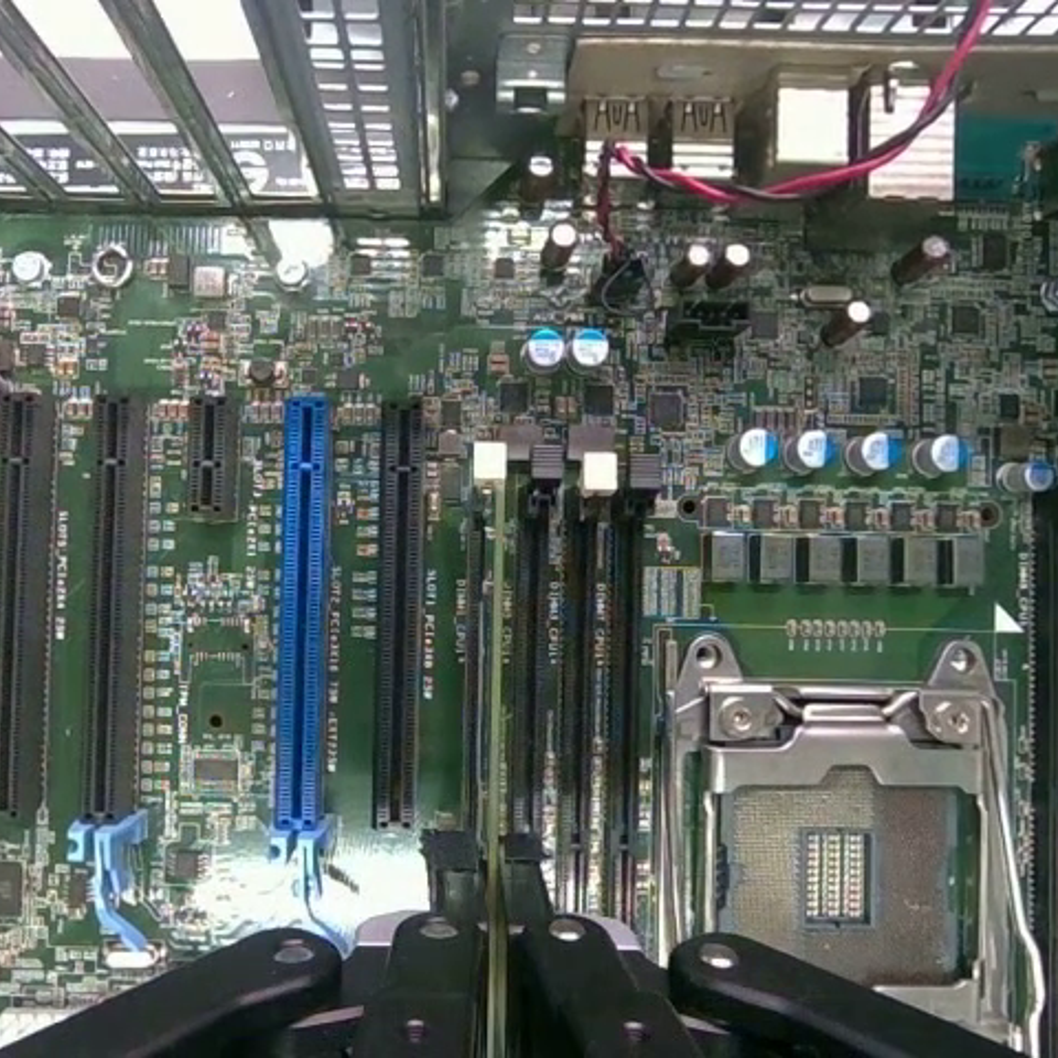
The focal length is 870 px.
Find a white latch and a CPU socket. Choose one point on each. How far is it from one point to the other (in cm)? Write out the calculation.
White latch: pixel (492, 461), depth ≈ 17.2 cm
CPU socket: pixel (829, 847), depth ≈ 18.5 cm
Difference across the image ≈ 11.0 cm
Depth difference = 18.5 - 17.2 = 1.3 cm
Straight-line distance = √(difference across the image² + depth difference²) = √(11.0² + 1.3²) = 11.1 cm
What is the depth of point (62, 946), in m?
0.187
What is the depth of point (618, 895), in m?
0.186
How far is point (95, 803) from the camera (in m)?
0.185
